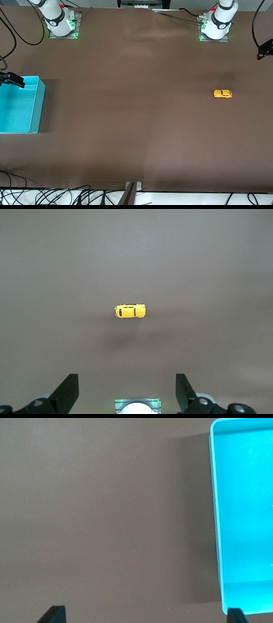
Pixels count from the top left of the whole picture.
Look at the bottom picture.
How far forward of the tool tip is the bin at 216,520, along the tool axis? ~10.9 in
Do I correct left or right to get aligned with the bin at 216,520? right
